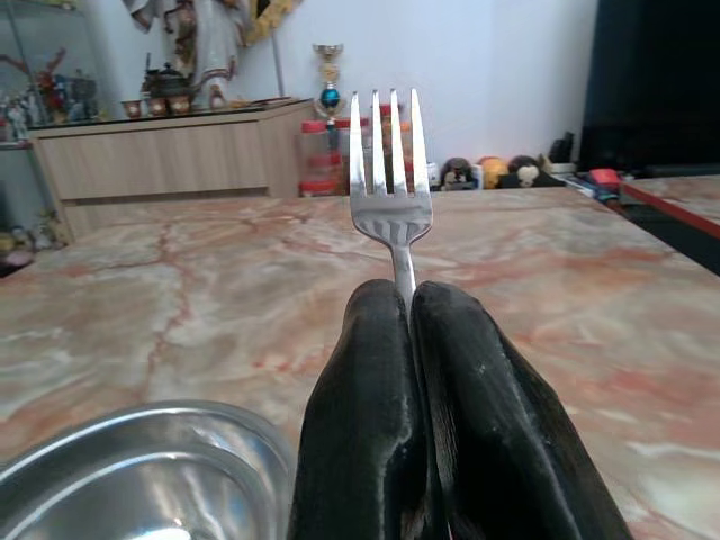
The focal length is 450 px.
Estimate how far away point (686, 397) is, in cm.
30.0
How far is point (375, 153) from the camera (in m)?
0.136
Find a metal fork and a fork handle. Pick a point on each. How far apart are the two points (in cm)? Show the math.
Metal fork: pixel (396, 219), depth ~ 12.6 cm
Fork handle: pixel (401, 253), depth ~ 11.9 cm
Difference in the image plane ~ 1.0 cm
Depth difference = 12.6 - 11.9 = 0.7 cm
Distance = sqrt(difference in the image plane**2 + depth difference**2) = sqrt(1.0**2 + 0.7**2) = 1.2 cm
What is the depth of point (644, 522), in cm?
22.1
